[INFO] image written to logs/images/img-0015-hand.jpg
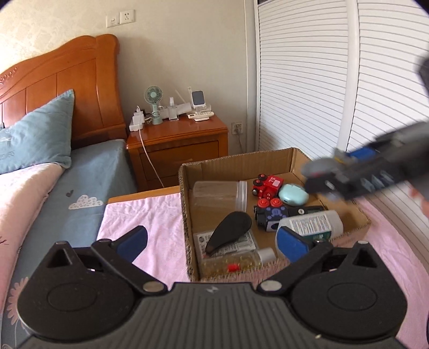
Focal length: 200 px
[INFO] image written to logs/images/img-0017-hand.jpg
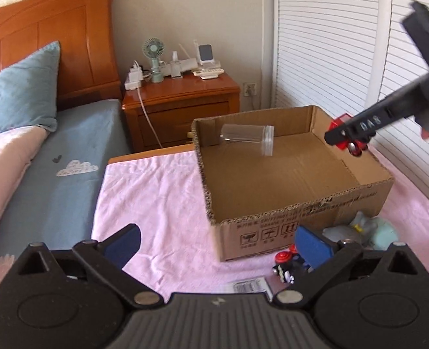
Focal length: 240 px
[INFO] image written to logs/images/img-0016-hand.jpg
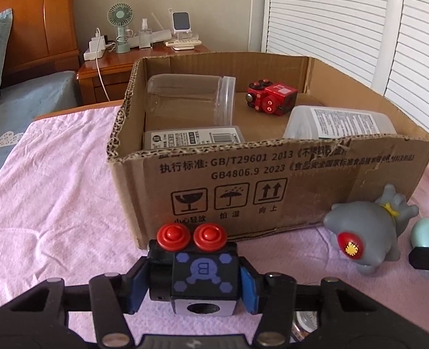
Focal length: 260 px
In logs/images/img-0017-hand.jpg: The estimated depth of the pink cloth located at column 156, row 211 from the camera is 36.0 centimetres.
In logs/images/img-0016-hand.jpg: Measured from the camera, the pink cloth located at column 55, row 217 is 18.8 centimetres away.
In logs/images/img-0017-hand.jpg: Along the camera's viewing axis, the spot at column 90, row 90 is 95.2 centimetres out.
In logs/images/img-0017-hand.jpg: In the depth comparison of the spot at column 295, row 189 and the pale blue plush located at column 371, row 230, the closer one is the pale blue plush located at column 371, row 230.
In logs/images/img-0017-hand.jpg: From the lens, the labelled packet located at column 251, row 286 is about 24.8 centimetres away.
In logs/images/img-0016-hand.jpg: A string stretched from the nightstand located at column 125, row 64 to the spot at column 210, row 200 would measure 76.9 centimetres.
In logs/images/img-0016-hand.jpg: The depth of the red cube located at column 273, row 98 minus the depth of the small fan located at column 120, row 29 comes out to -58.0 centimetres.
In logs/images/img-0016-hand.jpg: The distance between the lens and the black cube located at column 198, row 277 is 12.4 centimetres.
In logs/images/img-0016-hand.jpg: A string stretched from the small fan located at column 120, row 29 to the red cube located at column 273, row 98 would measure 86.7 centimetres.
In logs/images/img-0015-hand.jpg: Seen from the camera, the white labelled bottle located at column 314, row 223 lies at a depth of 22.7 centimetres.
